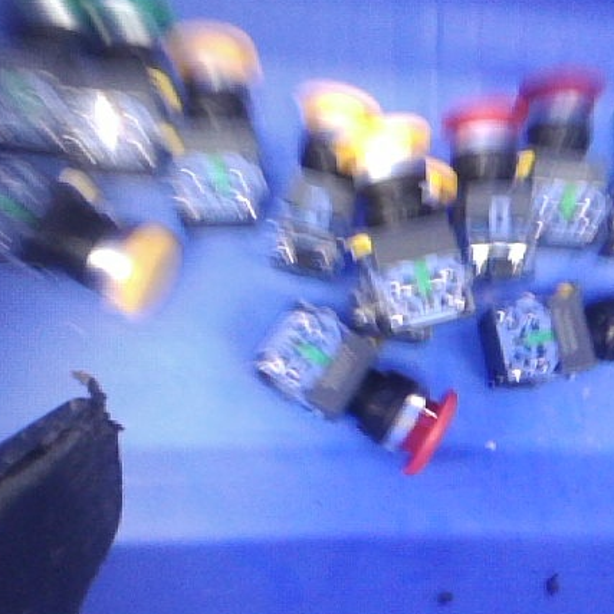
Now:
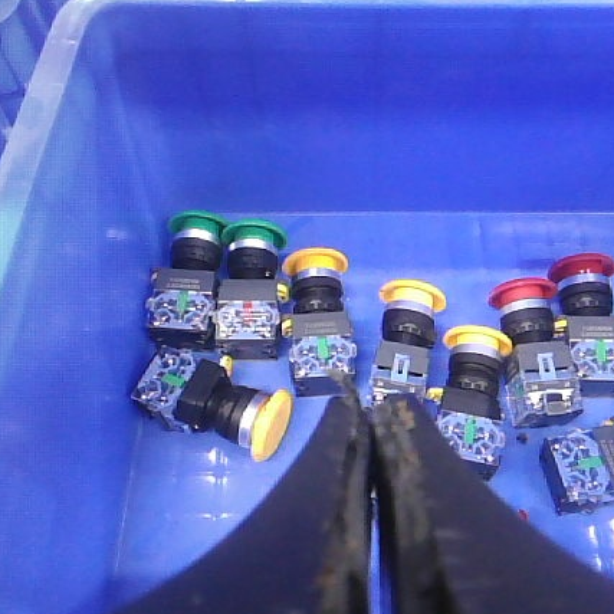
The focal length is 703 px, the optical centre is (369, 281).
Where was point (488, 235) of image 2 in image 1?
[446, 29]
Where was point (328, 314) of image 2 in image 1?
[225, 124]
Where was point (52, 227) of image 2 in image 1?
out of view
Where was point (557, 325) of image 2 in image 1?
[521, 159]
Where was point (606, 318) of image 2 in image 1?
[582, 152]
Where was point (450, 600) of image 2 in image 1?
on the gripper
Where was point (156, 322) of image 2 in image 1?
out of view
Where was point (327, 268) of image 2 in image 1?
[226, 59]
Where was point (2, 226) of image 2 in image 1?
out of view
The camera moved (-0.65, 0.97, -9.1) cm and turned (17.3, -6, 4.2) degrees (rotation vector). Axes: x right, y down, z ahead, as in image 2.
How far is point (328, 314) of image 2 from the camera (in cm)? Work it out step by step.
Match in image 1: (225, 124)
Lens distortion: small
Corrected for the turn = (225, 124) rotated by (-17.3, 6, -4.2) degrees = (300, 348)
Shift in y = 348 - 314 = 34 px
Pixels from centre = 348 - 281 = 67 px
Depth = (focal length * move down - pixels from centre * move ahead) / shift = (703 * 0.97 - 67 * (-9.1)) / 34 = (681.91 - (-609.7)) / 34 = 1291.61 / 34 = 38.0 cm
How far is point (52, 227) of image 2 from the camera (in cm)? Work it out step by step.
Match in image 1: out of view, so can't triangulate
Depth ~ 28.1 cm
